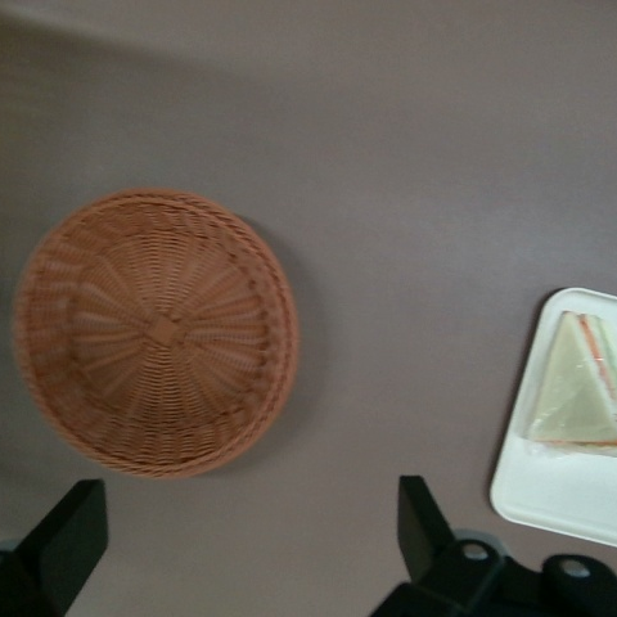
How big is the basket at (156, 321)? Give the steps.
True size ≈ 28.8 cm
Opposite edges: (156, 190), (156, 476)
Size in the image = 476 - 190 = 286 px
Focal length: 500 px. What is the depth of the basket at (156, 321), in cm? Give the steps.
Depth = focal length · true size / size in the image = 500 · 28.8 / 286 = 50.3 cm
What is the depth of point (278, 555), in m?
0.571
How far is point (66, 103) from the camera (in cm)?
53.6
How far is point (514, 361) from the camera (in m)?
0.540
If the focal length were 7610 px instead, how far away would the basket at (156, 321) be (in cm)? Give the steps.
Depth = focal length · true size / size in the image = 7610 · 28.8 / 286 = 766.3 cm
